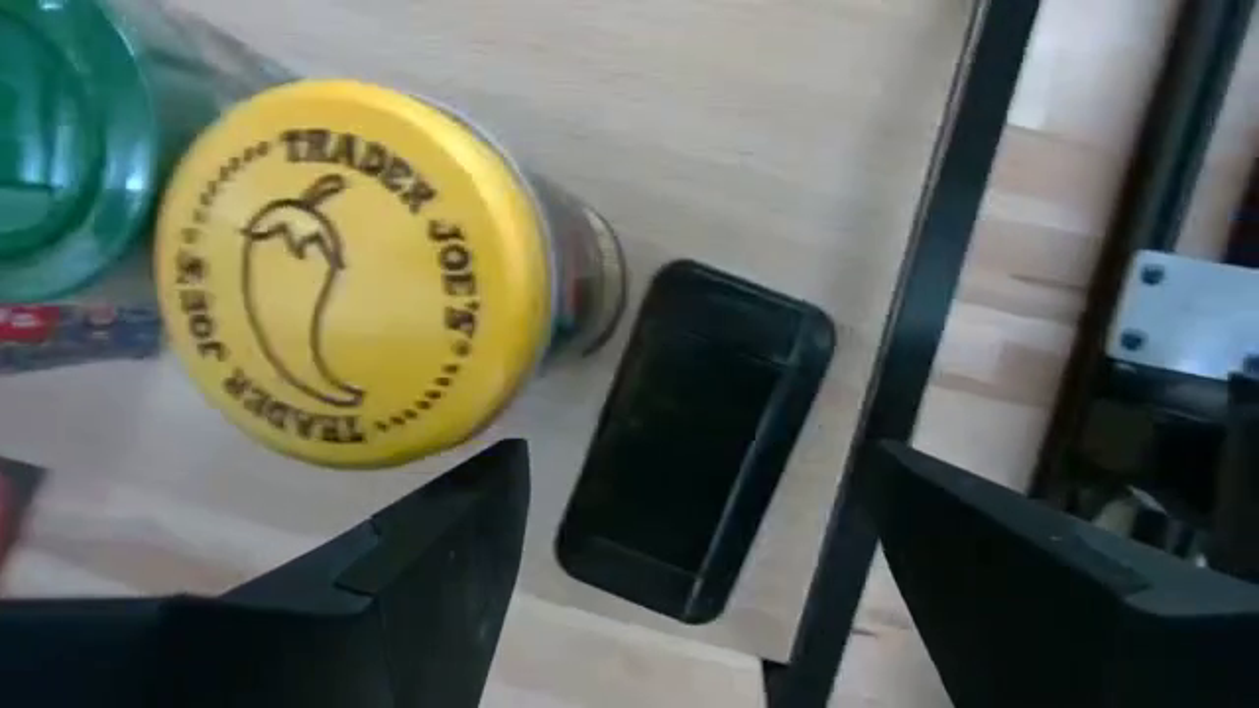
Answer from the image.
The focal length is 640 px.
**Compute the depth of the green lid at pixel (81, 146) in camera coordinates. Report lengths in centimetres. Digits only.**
8.5

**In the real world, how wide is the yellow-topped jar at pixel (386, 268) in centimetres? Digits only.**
5.0

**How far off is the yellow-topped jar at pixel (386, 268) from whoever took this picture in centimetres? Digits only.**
7.7

